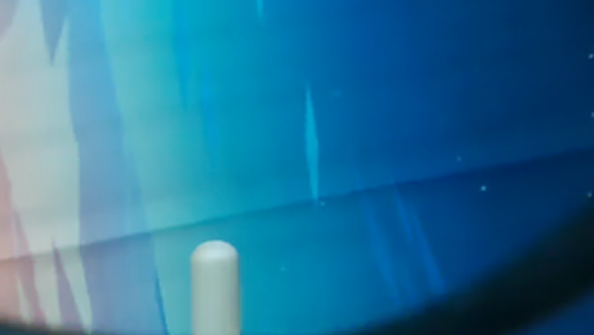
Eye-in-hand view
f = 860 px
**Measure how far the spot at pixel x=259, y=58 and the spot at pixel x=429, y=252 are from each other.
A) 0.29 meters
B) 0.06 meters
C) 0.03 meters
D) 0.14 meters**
D

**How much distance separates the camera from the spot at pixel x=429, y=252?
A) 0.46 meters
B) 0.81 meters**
A

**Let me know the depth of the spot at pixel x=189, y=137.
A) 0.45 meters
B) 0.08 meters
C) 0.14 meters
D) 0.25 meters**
A

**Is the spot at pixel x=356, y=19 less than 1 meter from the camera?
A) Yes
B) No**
A

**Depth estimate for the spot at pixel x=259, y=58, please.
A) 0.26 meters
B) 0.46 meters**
B

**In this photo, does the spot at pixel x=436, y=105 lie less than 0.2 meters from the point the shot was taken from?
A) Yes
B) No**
B

